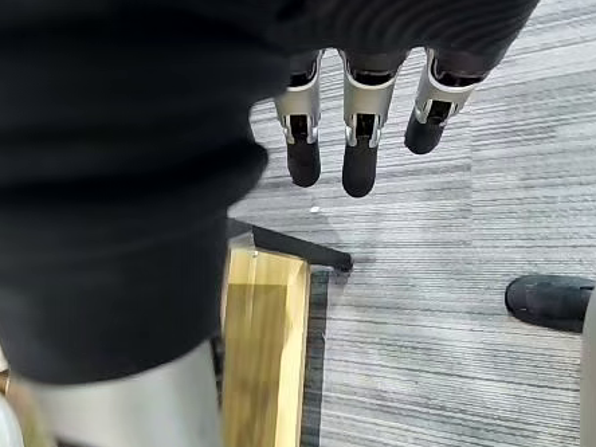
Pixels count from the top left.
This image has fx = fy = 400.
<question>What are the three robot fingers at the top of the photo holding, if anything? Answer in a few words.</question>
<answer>Nothing that can be seen.</answer>
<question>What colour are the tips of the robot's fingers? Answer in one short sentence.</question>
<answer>The fingertips are black.</answer>
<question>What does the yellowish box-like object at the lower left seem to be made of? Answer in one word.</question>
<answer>Wood</answer>
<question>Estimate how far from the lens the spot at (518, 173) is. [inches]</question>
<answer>20.7</answer>
